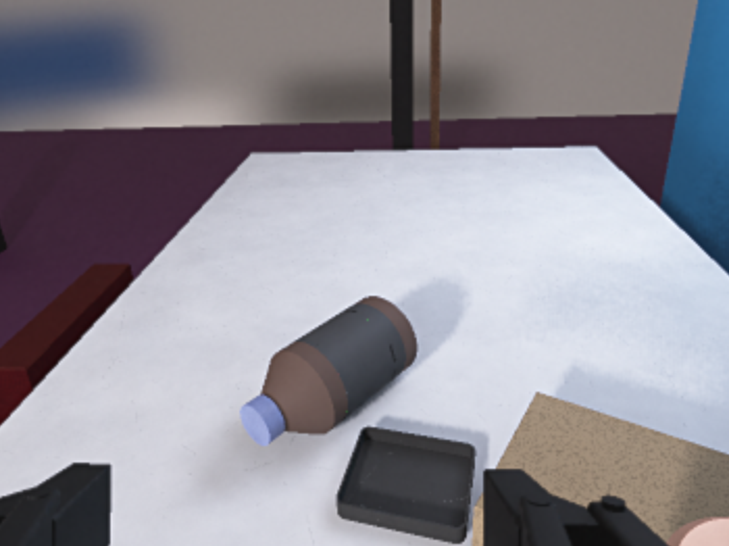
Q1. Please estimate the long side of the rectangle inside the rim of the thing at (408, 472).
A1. About 0.074 metres.

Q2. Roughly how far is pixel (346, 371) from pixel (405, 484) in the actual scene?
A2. About 0.079 metres.

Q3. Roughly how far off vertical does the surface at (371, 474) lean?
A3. About 90°.

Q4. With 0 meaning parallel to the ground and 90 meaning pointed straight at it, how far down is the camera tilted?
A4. About 28°.

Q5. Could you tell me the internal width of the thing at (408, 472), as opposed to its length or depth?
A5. About 0.064 metres.

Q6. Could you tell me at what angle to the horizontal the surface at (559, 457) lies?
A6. About 0°.

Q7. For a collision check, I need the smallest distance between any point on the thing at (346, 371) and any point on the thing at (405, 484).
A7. About 0.013 metres.

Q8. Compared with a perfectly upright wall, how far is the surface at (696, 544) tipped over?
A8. About 89°.

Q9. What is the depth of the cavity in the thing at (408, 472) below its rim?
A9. About 0.010 metres.

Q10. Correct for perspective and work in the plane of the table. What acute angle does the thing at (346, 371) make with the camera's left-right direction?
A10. About 50°.

